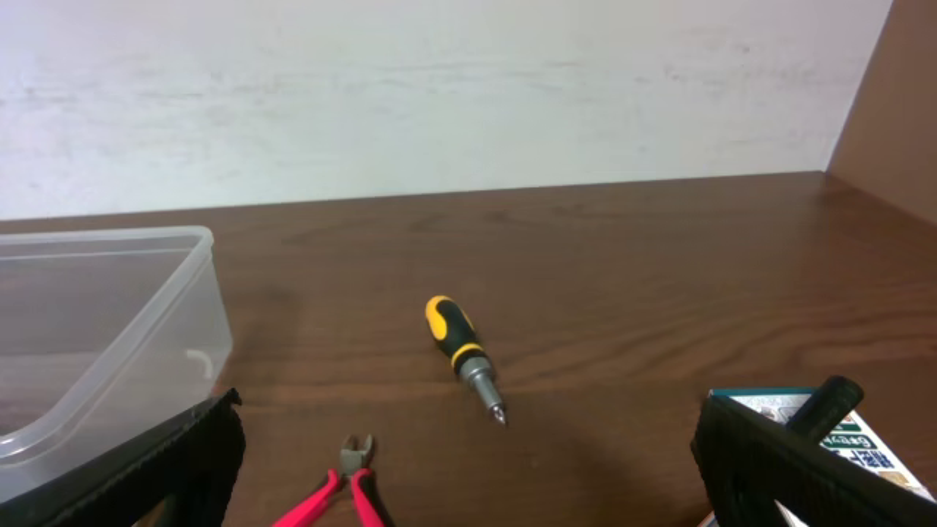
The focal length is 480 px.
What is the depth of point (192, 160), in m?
0.56
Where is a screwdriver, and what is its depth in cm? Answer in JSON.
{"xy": [450, 324], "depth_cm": 35.1}
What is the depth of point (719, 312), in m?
0.39
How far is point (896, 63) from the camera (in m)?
0.53
